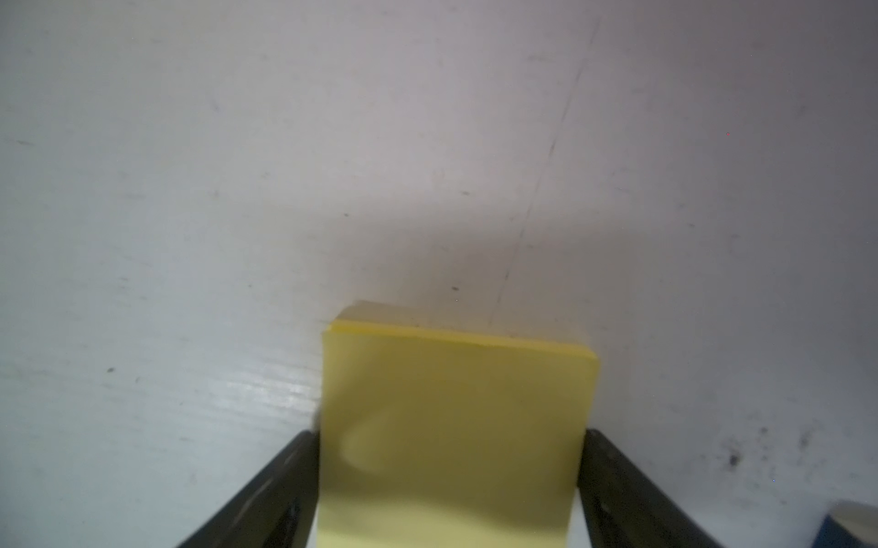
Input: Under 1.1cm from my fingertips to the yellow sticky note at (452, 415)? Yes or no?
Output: No.
